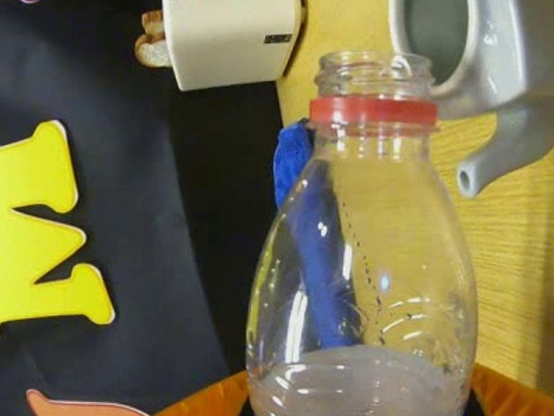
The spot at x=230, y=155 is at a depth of 0.644 m.
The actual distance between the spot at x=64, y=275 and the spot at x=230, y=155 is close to 0.349 m.
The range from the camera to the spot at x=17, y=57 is 0.573 m.
